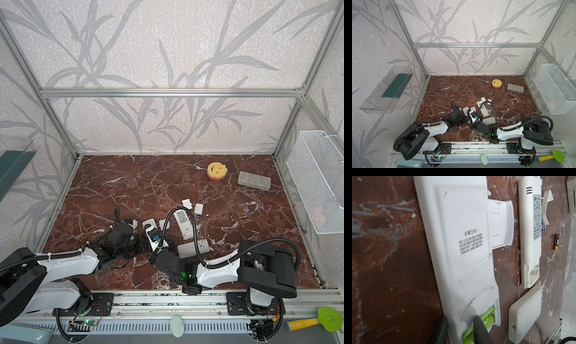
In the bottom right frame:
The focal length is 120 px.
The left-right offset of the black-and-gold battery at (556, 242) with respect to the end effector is 27.9 cm to the right.
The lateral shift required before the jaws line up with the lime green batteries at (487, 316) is 2.7 cm to the right.
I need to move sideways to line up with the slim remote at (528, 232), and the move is 10.1 cm to the right.
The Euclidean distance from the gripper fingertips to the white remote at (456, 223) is 7.2 cm.
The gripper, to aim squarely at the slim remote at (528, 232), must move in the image up.
